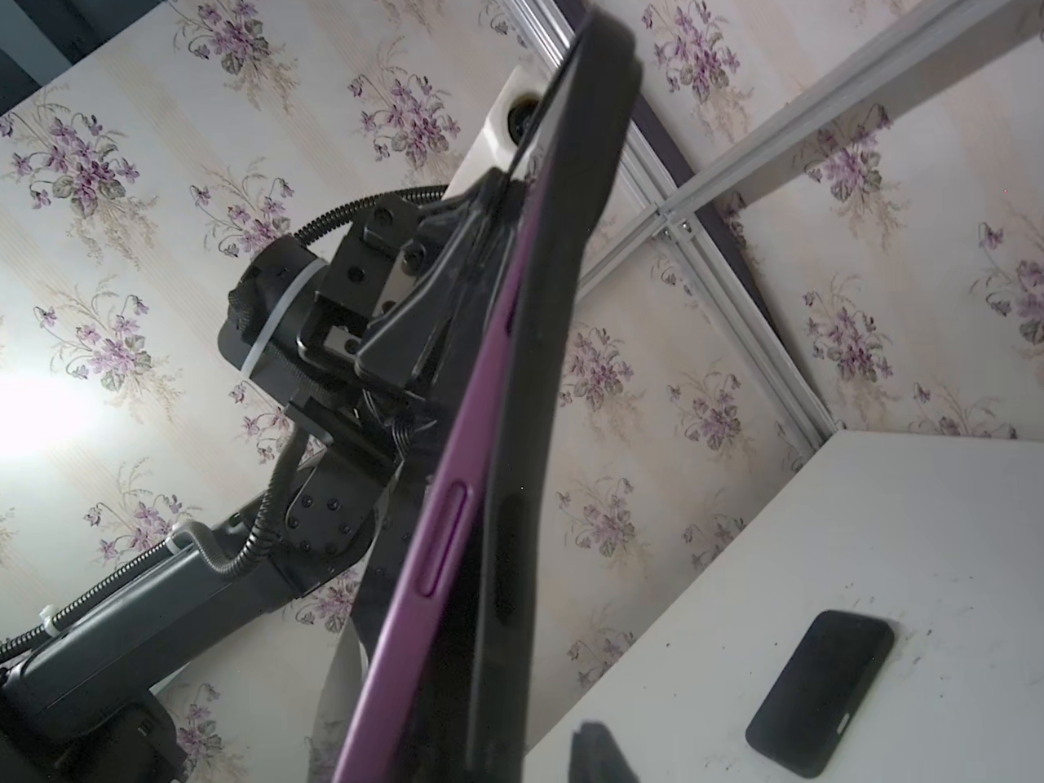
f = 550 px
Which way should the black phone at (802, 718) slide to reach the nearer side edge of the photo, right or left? right
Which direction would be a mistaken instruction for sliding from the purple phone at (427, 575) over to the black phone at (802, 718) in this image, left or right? left
